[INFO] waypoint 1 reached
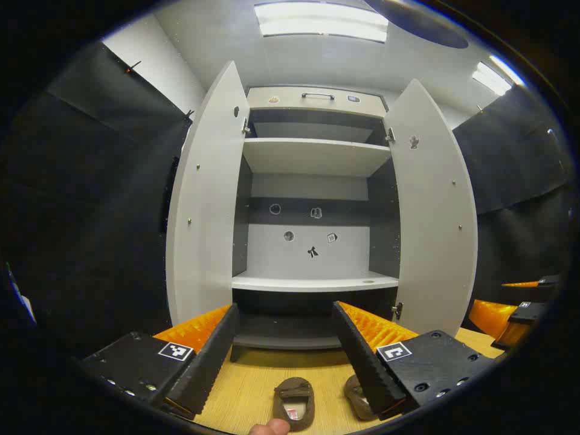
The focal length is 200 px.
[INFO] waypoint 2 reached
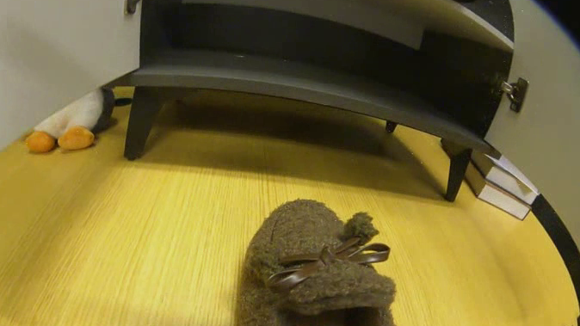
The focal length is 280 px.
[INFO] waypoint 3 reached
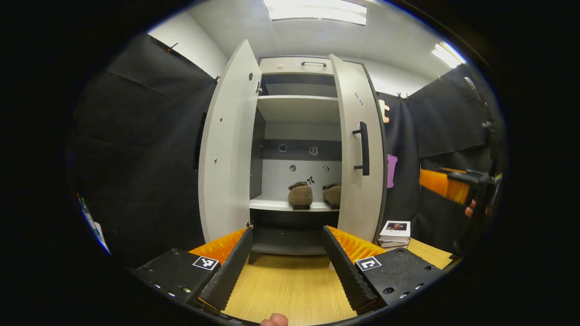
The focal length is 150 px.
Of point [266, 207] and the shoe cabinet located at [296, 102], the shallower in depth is point [266, 207].
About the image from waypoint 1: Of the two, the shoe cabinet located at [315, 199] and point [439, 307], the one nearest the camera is point [439, 307].
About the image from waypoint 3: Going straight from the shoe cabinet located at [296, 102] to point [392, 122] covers 85.1 centimetres.
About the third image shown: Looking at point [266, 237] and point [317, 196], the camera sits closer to point [266, 237].
